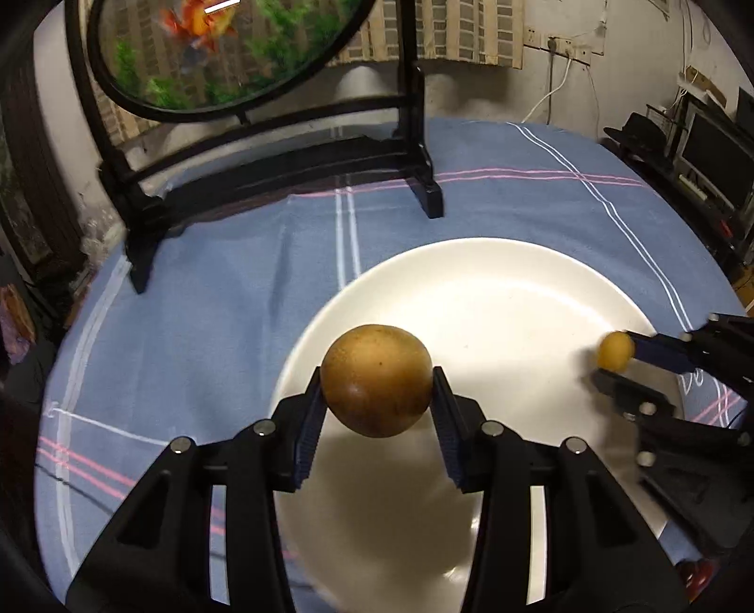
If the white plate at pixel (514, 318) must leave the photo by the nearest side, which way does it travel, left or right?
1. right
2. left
1.
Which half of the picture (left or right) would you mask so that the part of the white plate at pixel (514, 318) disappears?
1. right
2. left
1.
